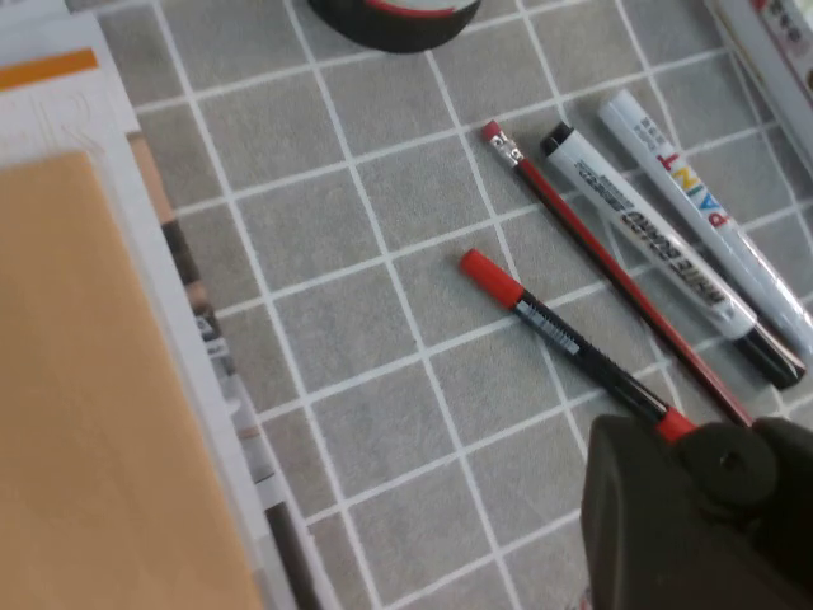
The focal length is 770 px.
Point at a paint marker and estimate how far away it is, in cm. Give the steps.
Position in the image: (692, 210)
Opposite edges: (699, 236), (726, 214)
Span in pixels = sqrt((726 - 699)^2 + (236 - 214)^2) = 35 px
Real span: about 1.4 cm
Distance from the camera = focal length * real span / span in pixels = 770 * 1.4 / 35 = 30.8 cm
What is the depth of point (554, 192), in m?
0.308
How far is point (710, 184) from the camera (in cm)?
33.6
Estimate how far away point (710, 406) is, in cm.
31.9
